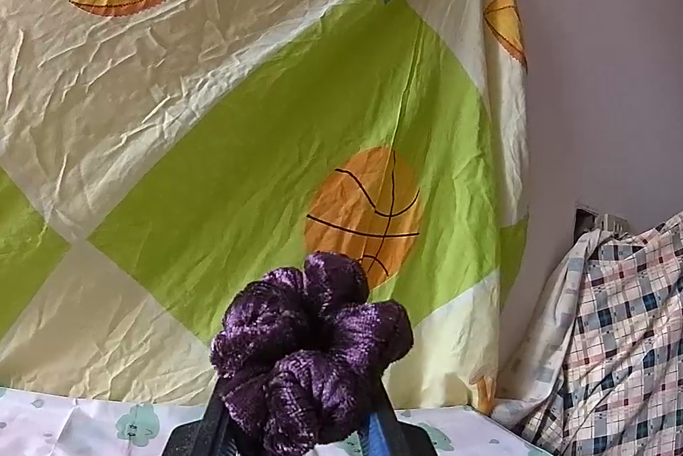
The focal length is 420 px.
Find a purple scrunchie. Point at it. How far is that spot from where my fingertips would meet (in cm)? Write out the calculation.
Where the fingertips would meet: pixel (299, 397), depth ≈ 12.9 cm
Purple scrunchie: pixel (304, 353), depth ≈ 10.6 cm
Ahead = object depth - fingertip depth = 10.6 - 12.9 = -2.3 cm
Right of the fingertips ≈ 0.1 cm
Down from the fingertips ≈ -1.8 cm
Total distance = √(ahead² + right² + down²) = √((-2.3)² + 0.1² + (-1.8)²) = 2.9 cm
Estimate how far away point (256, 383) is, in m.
0.100
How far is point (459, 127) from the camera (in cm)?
44.8
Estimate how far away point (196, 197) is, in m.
0.399
